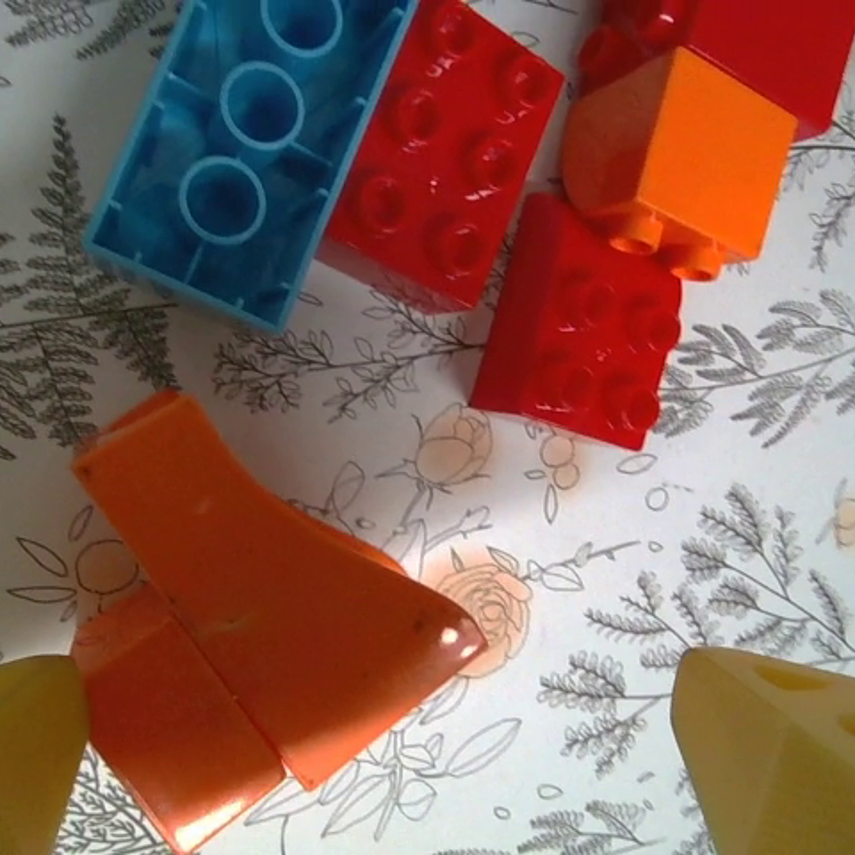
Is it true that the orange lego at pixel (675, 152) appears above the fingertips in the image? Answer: Yes.
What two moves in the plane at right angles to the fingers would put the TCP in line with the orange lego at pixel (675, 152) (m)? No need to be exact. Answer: Approximately 0.05 m to the right and 0.06 m up.
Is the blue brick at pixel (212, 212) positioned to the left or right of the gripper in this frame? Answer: For the blue brick at pixel (212, 212), it's left.
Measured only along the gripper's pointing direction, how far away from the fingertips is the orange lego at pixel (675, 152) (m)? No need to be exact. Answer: 0.06 m along the approach axis.
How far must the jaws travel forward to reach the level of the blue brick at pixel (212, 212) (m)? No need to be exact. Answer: Estimated 0.04 m.
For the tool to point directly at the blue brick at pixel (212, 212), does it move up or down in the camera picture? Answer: Up, in the camera frame.
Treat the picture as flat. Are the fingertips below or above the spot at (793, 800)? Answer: In the picture, the fingertips are above the spot at (793, 800).
